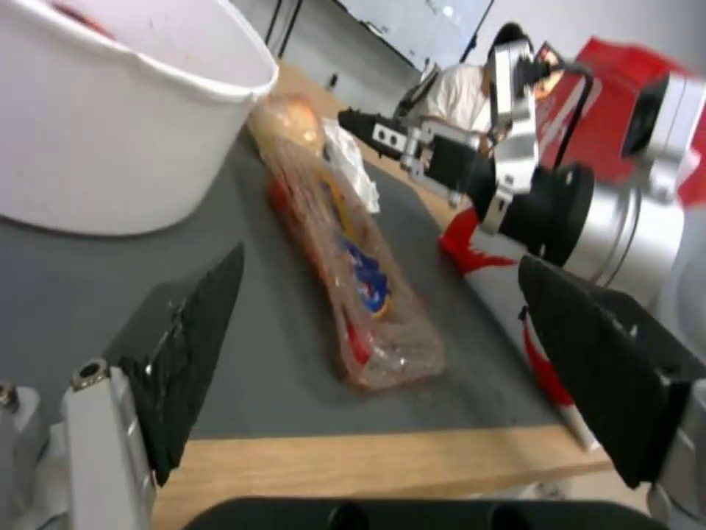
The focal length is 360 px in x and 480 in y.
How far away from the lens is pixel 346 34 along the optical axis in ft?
9.928

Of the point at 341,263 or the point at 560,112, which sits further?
the point at 560,112

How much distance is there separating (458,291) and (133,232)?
0.404 meters

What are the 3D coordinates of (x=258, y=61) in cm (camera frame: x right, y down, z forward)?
(-7.7, -12.0, 28.1)

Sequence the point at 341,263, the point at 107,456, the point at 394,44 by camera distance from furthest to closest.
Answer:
the point at 394,44, the point at 341,263, the point at 107,456

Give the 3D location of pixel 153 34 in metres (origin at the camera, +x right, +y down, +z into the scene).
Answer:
(-0.175, -0.148, 0.303)

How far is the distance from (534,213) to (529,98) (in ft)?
0.208

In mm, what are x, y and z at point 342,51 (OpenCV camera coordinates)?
(-123, -1383, 3095)

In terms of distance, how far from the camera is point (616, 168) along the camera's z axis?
34.0cm

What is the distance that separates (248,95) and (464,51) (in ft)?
11.989

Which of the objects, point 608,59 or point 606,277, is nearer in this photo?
point 606,277

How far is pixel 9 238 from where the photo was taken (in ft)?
0.596

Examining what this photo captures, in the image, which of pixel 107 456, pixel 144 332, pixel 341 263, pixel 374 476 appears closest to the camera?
pixel 107 456

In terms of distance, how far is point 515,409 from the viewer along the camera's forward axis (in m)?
0.382

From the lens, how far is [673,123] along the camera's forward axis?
0.740 ft

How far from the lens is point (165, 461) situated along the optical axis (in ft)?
0.261

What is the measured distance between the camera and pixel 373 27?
293.6 cm

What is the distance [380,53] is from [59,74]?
3341mm

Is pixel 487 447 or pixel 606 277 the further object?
pixel 487 447

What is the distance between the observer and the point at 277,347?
246 millimetres

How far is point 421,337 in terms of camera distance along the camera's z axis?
286 mm

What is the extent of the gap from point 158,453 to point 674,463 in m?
0.106

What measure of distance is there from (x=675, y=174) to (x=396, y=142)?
18.7cm
